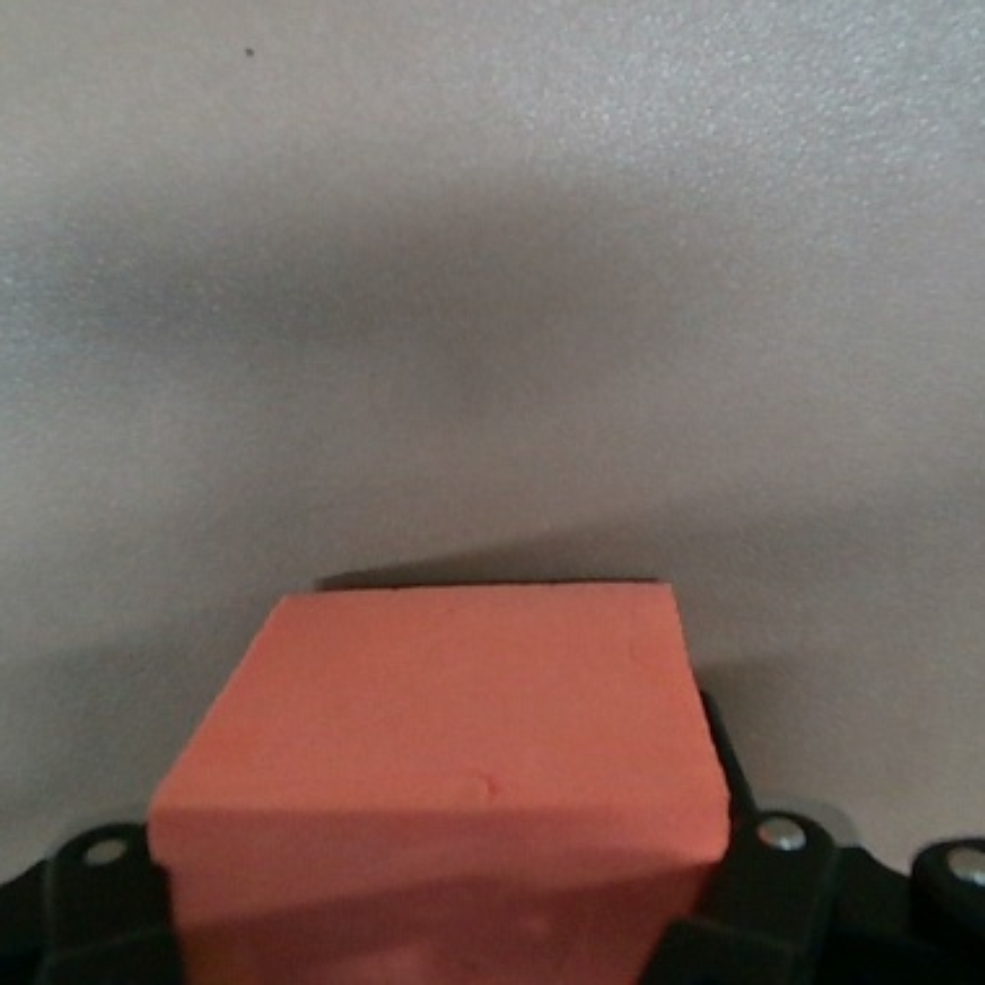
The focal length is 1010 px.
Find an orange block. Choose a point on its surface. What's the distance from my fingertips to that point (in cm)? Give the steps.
Where the fingertips would meet: at (474, 732), depth ≈ 16.4 cm
Orange block: at (439, 784), depth ≈ 10.8 cm
Ahead = object depth - fingertip depth = 10.8 - 16.4 = -5.6 cm
Right of the fingertips ≈ 0.0 cm
Down from the fingertips ≈ -1.4 cm
Straight-line distance = sqrt(ahead^2 + right^2 + down^2) = sqrt((-5.6)^2 + 0.0^2 + (-1.4)^2) = 5.8 cm
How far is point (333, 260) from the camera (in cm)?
15.3
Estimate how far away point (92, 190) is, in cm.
15.3
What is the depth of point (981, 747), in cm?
16.5
